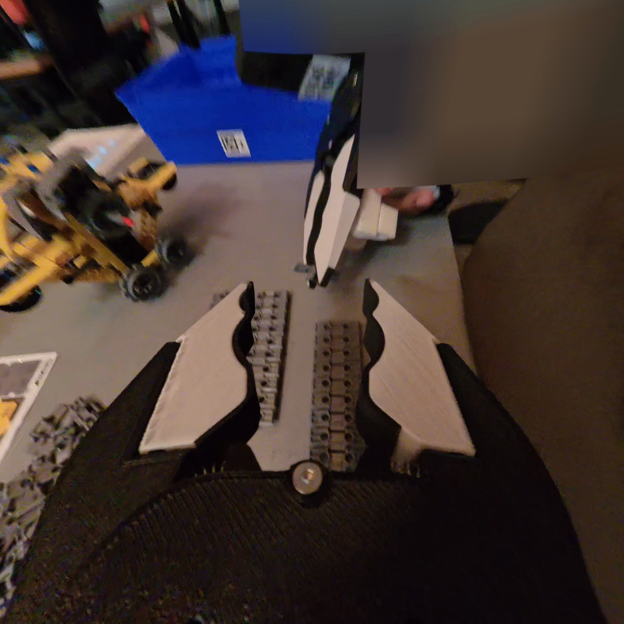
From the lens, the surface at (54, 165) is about 188mm away.
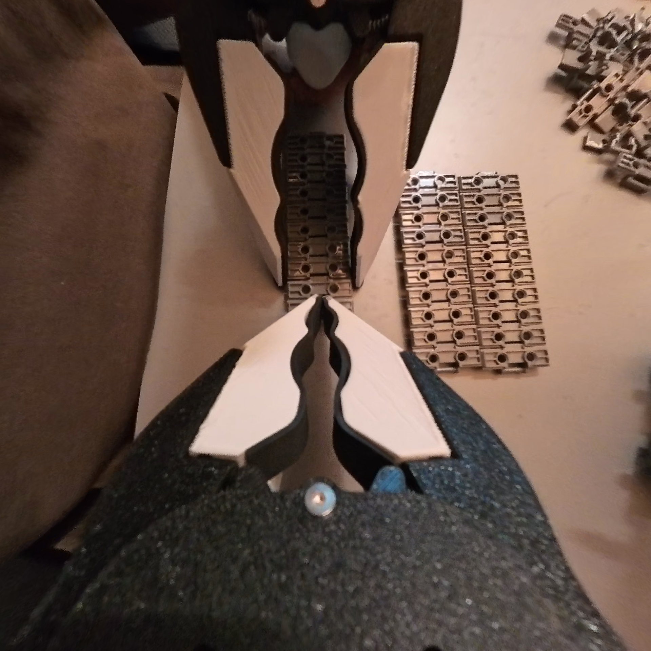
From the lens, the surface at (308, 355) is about 106mm away.
